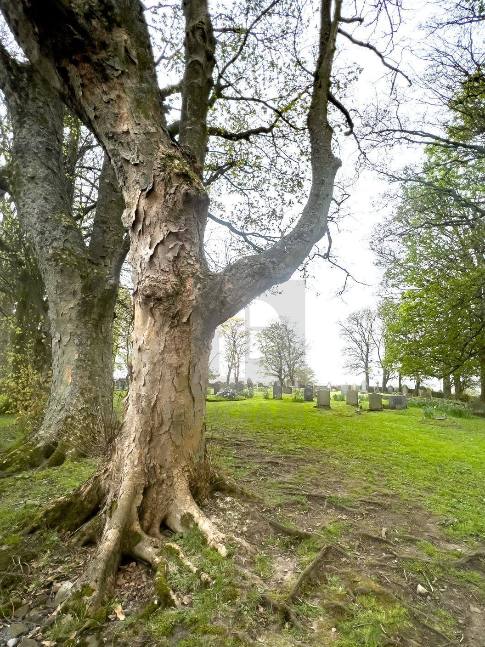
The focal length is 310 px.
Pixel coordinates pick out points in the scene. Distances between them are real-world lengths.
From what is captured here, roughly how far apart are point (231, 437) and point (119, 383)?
11.8m

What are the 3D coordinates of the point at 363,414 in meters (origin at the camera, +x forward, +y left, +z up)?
(12.04, -4.73, -3.58)

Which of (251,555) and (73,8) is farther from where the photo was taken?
(73,8)

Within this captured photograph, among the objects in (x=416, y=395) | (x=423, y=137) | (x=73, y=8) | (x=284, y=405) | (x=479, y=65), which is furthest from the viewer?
(x=416, y=395)

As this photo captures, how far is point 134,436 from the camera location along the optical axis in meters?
2.92

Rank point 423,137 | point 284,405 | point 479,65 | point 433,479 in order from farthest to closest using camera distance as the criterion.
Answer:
point 284,405
point 423,137
point 479,65
point 433,479

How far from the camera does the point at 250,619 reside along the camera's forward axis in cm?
195

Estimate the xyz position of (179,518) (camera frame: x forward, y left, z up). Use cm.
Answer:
(283, 58, -179)

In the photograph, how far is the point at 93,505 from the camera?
9.57 ft

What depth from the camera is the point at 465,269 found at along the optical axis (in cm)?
1240

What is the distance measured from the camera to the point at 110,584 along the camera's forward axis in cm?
219

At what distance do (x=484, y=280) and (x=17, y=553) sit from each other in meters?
14.6

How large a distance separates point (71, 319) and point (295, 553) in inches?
184

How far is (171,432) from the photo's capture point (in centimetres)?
298

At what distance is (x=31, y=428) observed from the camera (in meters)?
5.32

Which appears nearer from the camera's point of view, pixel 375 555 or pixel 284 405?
pixel 375 555

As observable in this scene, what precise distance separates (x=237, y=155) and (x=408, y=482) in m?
8.32

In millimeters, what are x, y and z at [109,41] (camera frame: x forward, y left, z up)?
(3202, 1327, 2818)

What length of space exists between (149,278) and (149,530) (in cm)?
229

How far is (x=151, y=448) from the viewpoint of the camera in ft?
9.57

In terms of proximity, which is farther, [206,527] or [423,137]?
[423,137]

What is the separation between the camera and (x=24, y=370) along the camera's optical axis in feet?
22.0

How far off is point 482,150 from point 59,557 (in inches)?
520
